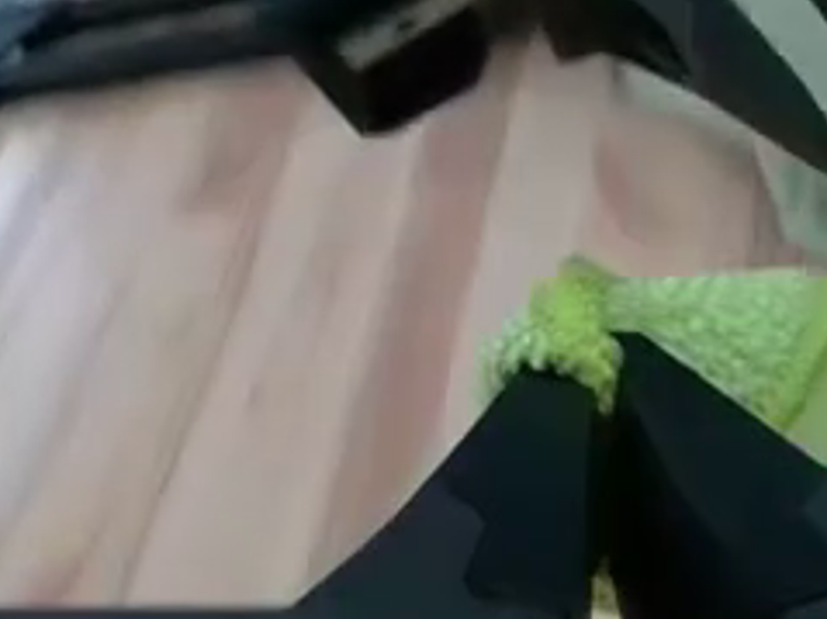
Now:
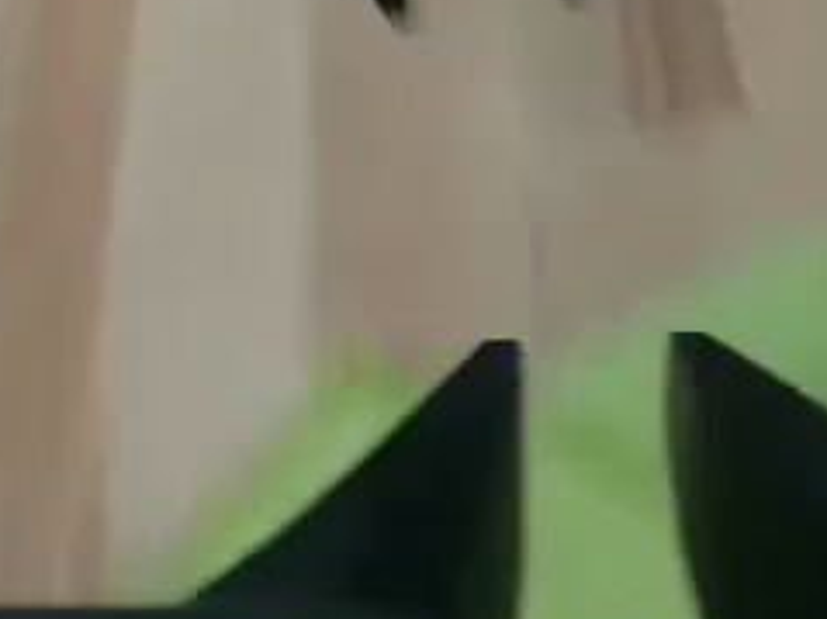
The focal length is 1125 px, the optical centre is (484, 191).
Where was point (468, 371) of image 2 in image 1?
on the gripper
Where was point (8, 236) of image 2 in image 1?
[390, 389]
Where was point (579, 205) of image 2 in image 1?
hidden
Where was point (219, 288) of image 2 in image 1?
hidden
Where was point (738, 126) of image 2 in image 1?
hidden
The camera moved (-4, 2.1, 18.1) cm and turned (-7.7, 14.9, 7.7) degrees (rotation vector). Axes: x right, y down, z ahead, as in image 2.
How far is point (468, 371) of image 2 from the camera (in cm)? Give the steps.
Match in image 1: it moves with the camera, so can't triangulate
Depth ≈ 9.6 cm
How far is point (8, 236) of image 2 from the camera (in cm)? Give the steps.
Match in image 1: (390, 389)
Lens distortion: small
Corrected for the turn = (390, 389) rotated by (7.7, -14.9, -7.7) degrees = (105, 273)
Parallax in x = 105 − 8 = 97 px
Pixels from centre = 105 − 484 = -379 px
Depth = (focal length × move right − pixels from centre × move ahead) ÷ parallax = (1125 × (-4) − (-379) × 18.1) ÷ 97 = (-4500 − (-6859.9)) ÷ 97 = 2359.9 ÷ 97 = 24.3 cm
